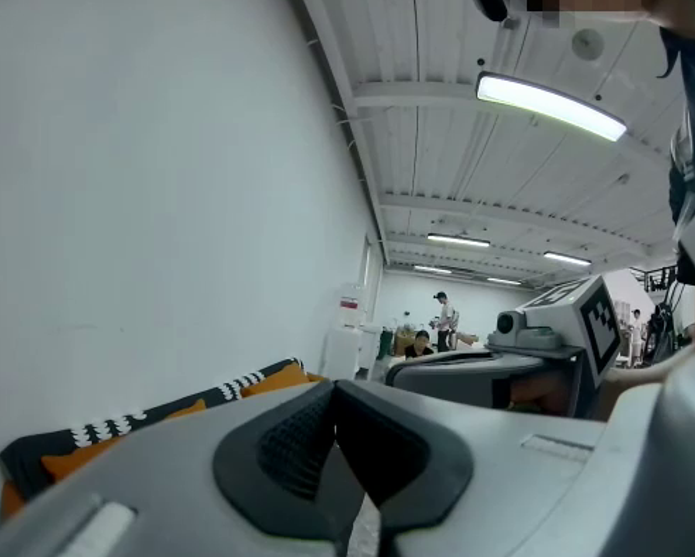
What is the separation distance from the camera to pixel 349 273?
2.924 meters

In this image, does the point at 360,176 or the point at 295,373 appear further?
the point at 360,176

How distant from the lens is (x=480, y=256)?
4670mm

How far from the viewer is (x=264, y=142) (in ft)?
3.017

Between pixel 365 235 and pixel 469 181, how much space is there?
1.825 m

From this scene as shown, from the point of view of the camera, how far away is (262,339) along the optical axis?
1.134 meters

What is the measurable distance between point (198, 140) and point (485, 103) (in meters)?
1.912

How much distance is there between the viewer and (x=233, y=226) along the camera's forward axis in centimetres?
84.0

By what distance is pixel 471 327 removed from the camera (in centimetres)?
513.1

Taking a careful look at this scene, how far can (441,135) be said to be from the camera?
1886 mm

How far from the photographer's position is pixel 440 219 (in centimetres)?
381.1

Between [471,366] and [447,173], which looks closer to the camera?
[471,366]

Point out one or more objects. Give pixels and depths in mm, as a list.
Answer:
- blanket (163, 412): 497 mm

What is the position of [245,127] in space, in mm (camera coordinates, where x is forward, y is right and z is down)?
(770, -450, -678)

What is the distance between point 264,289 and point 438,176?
2.688m

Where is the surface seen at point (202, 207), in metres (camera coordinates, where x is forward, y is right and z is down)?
(0.663, -0.532, -0.265)

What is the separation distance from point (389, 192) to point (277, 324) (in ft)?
9.510

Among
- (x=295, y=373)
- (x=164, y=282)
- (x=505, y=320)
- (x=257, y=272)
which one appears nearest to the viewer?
(x=505, y=320)
